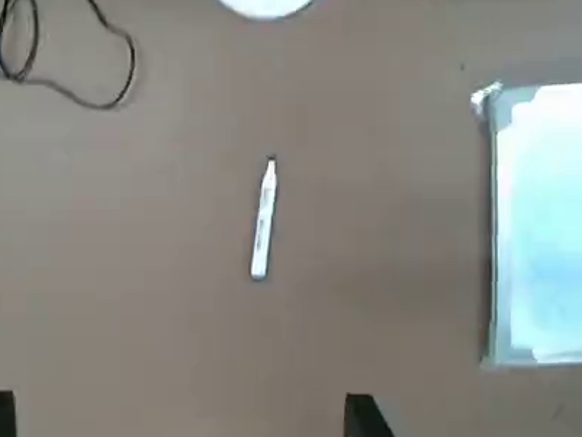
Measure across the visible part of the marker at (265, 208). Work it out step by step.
True span ~ 13.6 cm
Edges: (257, 279), (271, 157)
Span in pixels = sqrt((271 - 257)**2 + (279 - 157)**2) = 123 px
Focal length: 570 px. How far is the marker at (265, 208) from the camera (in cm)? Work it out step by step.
Depth = focal length * true span / span in pixels = 570 * 13.6 / 123 = 63.0 cm
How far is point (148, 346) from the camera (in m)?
0.653
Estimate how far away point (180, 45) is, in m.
0.620
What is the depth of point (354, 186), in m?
0.618
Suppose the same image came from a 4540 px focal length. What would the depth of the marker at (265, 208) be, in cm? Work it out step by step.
Depth = focal length * true span / span in pixels = 4540 * 13.6 / 123 = 502.0 cm
